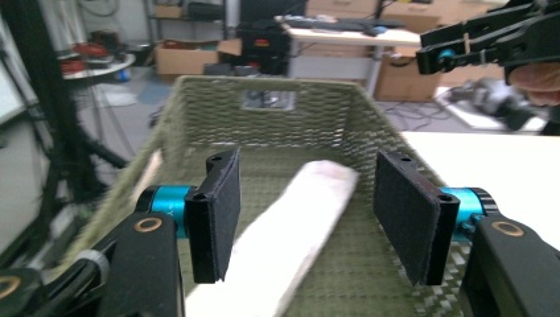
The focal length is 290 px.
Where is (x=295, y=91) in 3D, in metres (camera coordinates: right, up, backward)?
(0.022, 0.100, -0.431)

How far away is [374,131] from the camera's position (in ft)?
1.174

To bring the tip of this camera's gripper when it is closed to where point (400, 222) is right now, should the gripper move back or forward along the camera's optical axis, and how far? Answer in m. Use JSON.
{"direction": "back", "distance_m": 0.028}

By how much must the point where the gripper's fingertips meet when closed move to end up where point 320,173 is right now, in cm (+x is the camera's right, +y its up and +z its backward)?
(4.6, -1.4, -28.5)

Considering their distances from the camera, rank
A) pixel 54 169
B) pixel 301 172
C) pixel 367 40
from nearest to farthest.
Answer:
pixel 301 172 → pixel 54 169 → pixel 367 40

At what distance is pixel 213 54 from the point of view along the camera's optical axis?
2.381 m

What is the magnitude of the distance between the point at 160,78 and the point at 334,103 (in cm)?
254.6

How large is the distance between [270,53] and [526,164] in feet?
8.188

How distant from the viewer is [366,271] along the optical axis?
0.958 feet

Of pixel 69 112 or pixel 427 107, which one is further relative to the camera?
pixel 427 107

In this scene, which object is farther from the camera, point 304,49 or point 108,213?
point 304,49

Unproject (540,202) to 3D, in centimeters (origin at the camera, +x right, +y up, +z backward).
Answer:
(38.3, -6.5, -41.9)

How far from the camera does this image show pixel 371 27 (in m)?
1.647

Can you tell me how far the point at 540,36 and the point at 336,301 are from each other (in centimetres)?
26.8

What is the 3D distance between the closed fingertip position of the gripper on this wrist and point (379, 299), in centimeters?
21.5

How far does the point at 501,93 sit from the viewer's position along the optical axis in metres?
2.235

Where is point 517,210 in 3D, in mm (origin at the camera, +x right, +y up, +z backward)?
(333, -73, -400)

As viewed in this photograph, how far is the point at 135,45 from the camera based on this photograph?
276.4 cm

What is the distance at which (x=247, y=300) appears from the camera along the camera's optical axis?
0.244 meters

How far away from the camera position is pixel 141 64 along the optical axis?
2777 mm

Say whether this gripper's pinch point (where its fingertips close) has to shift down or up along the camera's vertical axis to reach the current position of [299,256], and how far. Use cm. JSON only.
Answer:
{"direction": "down", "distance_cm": 9.0}

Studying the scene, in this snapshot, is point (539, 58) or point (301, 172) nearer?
point (539, 58)

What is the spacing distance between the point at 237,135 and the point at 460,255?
344mm

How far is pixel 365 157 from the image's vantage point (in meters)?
0.383

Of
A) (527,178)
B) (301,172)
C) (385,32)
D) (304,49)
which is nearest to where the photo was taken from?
(301,172)

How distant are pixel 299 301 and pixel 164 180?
193 mm

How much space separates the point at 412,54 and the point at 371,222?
89.59 inches
